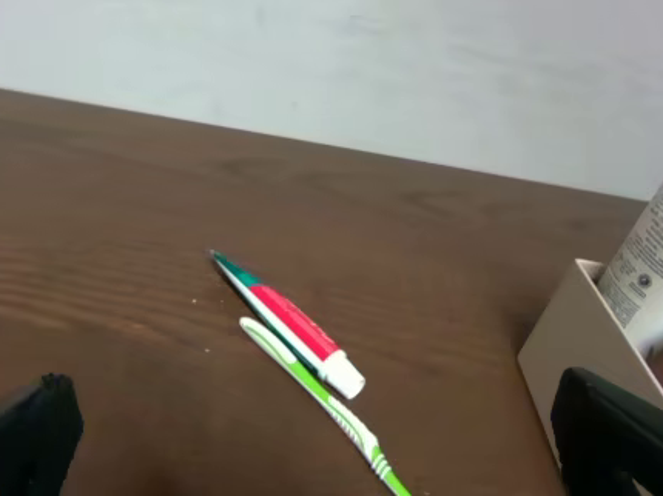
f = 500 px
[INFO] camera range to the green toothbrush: 27.4 cm.
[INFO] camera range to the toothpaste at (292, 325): 32.2 cm.
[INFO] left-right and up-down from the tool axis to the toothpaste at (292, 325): Left 0.8 cm and down 13.1 cm.
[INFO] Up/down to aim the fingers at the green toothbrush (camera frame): Down.
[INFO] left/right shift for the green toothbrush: Right 3.3 cm.
